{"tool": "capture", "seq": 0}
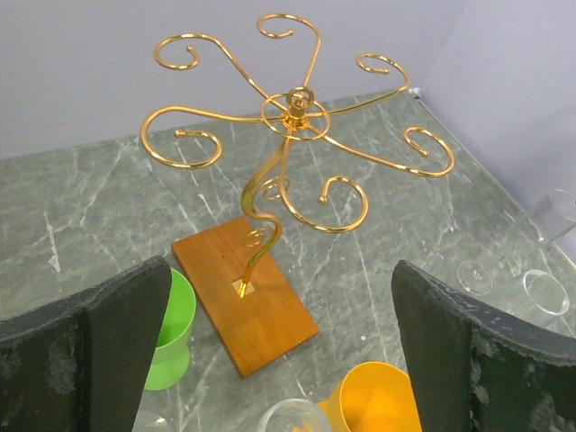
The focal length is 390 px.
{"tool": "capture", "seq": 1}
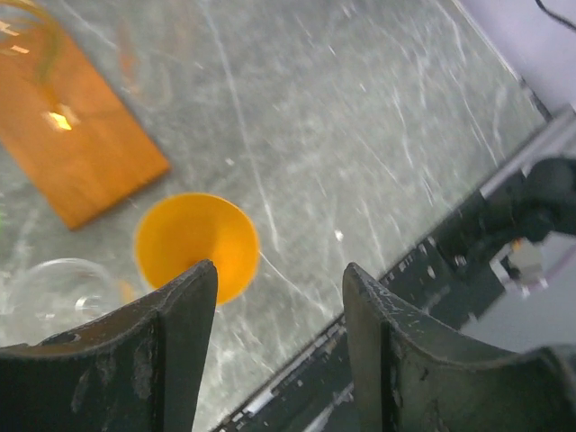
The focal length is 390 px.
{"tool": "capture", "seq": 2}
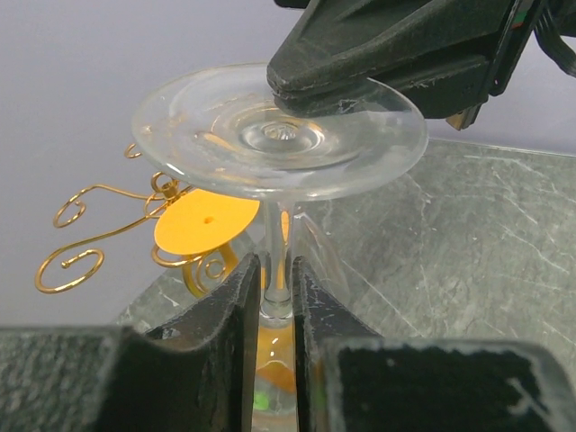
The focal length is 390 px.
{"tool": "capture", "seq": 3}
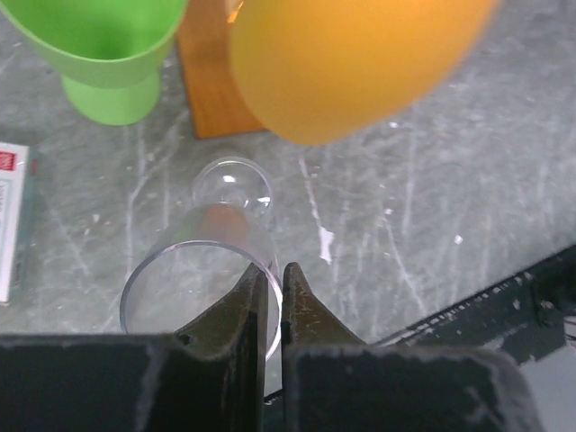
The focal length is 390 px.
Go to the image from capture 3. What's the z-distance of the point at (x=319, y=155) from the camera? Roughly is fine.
Approximately 39 cm.
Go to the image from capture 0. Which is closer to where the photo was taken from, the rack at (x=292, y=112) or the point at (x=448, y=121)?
That's the rack at (x=292, y=112).
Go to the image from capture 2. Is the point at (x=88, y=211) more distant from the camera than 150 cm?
No.
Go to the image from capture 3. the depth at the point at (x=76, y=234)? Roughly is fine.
Roughly 32 cm from the viewpoint.
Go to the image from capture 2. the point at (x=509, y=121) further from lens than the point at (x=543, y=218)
Yes.
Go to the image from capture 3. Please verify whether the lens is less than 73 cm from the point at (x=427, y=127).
Yes.
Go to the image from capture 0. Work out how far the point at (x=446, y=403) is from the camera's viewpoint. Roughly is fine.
Looks like 9 cm.
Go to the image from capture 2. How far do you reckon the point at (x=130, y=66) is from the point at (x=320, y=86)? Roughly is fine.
Around 63 cm, point to point.
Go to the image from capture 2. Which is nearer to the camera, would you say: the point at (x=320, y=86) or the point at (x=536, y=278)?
It's the point at (x=320, y=86).
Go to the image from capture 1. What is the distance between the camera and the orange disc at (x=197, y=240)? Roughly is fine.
The camera is 33 cm from the orange disc at (x=197, y=240).
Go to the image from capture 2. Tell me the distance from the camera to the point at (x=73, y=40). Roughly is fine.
It's about 57 cm away.
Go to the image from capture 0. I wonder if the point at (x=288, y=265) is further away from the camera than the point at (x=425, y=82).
No.
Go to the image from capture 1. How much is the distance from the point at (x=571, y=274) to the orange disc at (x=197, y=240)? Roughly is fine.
Looks like 55 cm.
